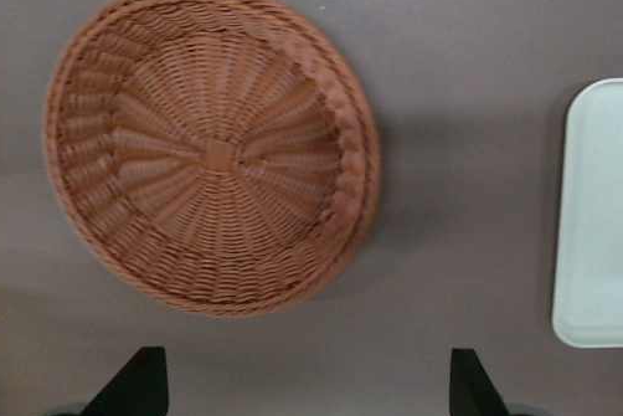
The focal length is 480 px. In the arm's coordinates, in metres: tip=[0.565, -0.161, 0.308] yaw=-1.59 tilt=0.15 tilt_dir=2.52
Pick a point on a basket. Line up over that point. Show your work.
Basket: at (211, 138)
Spot straight below the gripper: (357, 176)
Error right in the image ≈ -0.137 m
Error up in the image ≈ 0.025 m
Image right, in the arm's axes = (cos(yaw), sin(yaw)) = (cos(-1.59), sin(-1.59)) = (-0.019, -1.000)
Image up, in the arm's axes = (-sin(yaw), cos(yaw)) = (1.000, -0.019)
Move = error right * image right + error up * image up = -0.137 * (-0.019, -1.000) + 0.025 * (1.000, -0.019) = (0.028, 0.137) m
Target = tip + move = (0.565, -0.161) + (0.028, 0.137) = (0.593, -0.024) m
Length of the move = sqrt(0.028^2 + 0.137^2) = 0.140 m
Lined up already (within 0.02 m)? 0.140 >= 0.02, so no
